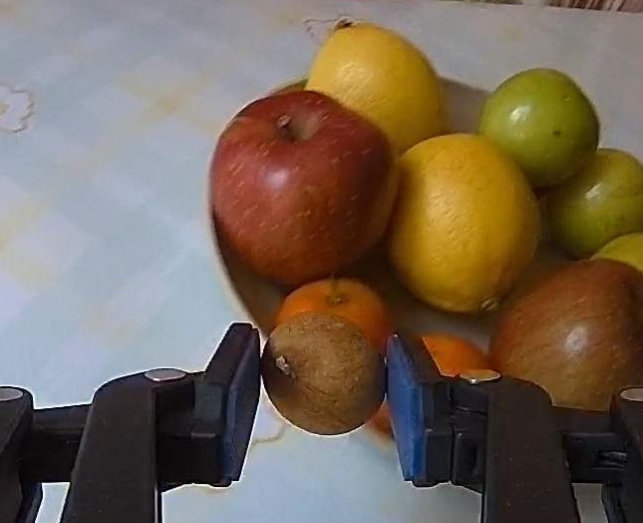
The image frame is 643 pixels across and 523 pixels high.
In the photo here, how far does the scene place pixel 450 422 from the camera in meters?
0.111

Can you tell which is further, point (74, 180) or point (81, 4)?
point (81, 4)

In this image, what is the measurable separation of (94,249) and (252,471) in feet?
0.314

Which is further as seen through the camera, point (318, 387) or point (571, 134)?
point (571, 134)

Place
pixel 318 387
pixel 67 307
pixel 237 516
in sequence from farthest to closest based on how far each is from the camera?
pixel 67 307 → pixel 237 516 → pixel 318 387

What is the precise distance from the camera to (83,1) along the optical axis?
350mm

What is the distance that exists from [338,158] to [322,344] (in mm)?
92

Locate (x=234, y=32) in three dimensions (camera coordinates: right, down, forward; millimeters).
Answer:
(-44, -115, 366)

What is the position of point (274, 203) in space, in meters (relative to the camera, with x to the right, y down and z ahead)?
(-0.014, -0.017, 0.221)

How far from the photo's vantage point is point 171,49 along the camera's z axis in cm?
34.2

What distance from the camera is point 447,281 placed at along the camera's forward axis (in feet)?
0.806

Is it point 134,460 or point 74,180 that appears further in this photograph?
point 74,180

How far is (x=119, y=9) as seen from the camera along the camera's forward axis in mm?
354

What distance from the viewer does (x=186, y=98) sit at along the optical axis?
320 mm

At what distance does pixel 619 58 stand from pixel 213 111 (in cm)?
30.6

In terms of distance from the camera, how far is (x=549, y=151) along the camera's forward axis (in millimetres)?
267

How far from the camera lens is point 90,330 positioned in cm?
23.2

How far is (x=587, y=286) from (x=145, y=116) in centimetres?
19.2

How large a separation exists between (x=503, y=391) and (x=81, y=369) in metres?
0.154

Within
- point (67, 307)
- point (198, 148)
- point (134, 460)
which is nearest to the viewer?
point (134, 460)

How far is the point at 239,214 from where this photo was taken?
0.227 meters

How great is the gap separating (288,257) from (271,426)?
5.3cm

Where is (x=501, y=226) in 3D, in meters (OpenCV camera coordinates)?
(0.059, -0.011, 0.240)
